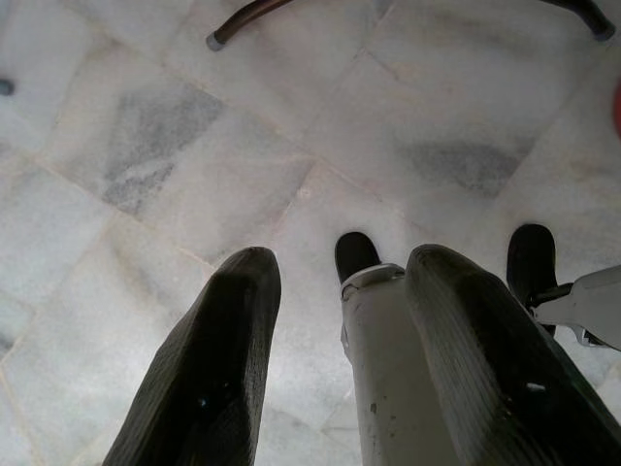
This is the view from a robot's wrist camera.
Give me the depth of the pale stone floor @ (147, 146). 0.672 m
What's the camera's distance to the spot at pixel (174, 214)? 0.672 m
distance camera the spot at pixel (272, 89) 0.660 m
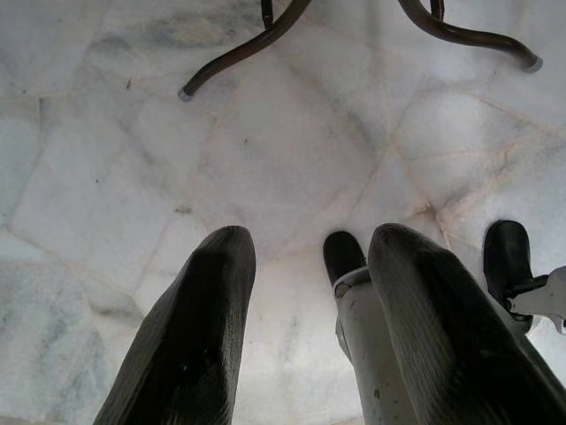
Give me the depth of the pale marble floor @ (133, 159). 0.718 m
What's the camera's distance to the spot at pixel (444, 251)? 0.077 m
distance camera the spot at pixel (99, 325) 0.721 m
